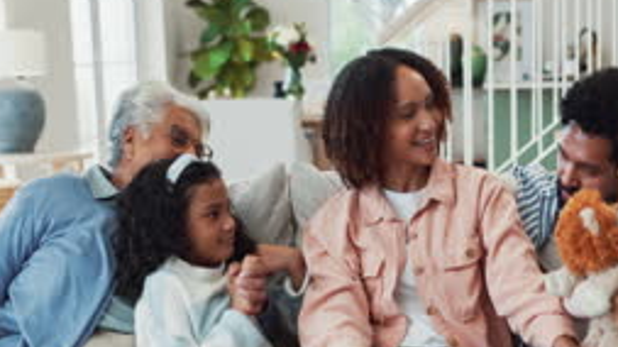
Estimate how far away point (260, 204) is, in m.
2.932
